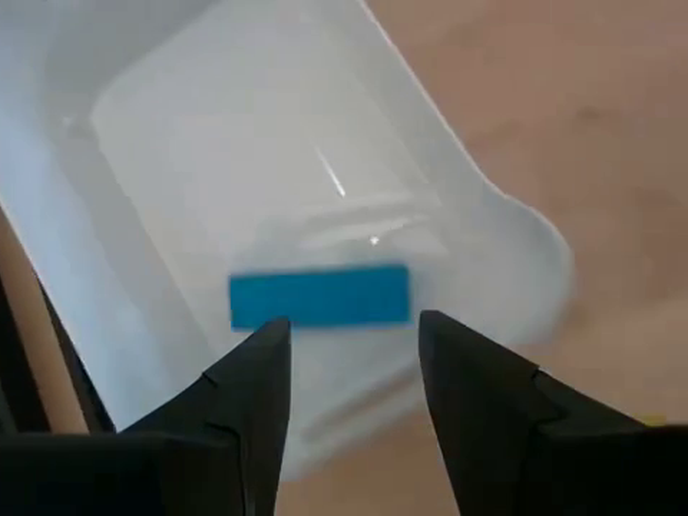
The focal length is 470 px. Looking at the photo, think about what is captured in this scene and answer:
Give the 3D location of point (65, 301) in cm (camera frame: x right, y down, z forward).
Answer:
(-9.1, 1.4, 14.3)

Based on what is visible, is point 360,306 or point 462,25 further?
point 462,25

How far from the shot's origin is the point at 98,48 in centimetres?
20.1

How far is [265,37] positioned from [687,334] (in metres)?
0.225

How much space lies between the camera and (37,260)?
14.1cm

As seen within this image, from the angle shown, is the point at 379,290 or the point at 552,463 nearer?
the point at 552,463

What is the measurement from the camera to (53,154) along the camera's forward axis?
185mm

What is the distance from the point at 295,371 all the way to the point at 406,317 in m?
0.059

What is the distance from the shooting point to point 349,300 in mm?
191

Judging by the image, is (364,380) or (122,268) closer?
(122,268)

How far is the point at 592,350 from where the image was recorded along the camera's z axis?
20.4 cm

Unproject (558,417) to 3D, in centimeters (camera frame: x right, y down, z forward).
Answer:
(2.8, 2.1, 6.3)

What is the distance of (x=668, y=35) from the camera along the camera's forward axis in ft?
0.680

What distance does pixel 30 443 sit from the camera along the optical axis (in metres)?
0.034

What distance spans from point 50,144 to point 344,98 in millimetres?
130

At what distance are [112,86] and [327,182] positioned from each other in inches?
4.71

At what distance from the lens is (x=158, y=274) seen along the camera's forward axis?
0.701ft

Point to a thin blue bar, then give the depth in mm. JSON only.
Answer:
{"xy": [321, 300], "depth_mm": 192}
